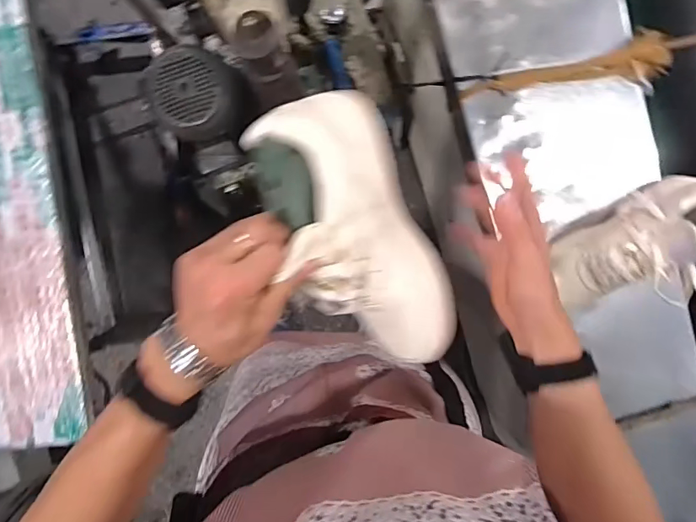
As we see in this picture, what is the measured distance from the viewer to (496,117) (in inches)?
26.58

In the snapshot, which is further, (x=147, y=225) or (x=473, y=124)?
(x=147, y=225)

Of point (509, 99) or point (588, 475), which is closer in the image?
point (588, 475)

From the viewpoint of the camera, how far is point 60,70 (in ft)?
4.269

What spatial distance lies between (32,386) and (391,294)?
0.605 meters

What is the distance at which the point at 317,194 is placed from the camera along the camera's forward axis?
1.237 feet

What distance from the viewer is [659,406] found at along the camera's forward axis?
714 millimetres

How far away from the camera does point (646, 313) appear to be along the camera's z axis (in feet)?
2.300

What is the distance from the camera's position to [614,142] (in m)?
0.704

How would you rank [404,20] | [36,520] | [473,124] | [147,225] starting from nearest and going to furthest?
[36,520], [473,124], [404,20], [147,225]

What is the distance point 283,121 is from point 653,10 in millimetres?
604

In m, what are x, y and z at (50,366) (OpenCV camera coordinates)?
(-0.443, 0.157, 0.688)

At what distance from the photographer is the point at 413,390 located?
1.868 ft

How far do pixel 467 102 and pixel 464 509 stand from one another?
52.3cm

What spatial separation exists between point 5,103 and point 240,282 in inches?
22.53

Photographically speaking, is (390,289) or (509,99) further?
(509,99)

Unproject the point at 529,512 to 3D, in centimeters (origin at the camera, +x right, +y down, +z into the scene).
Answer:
(11.7, 16.2, 30.7)

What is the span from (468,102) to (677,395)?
0.527 m

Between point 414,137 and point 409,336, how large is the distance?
3.242ft

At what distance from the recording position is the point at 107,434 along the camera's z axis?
0.350 metres

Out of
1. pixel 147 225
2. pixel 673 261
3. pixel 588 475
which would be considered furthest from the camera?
pixel 147 225

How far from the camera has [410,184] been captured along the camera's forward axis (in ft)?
4.651

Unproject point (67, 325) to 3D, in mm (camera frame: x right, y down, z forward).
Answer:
(-416, 96, 689)
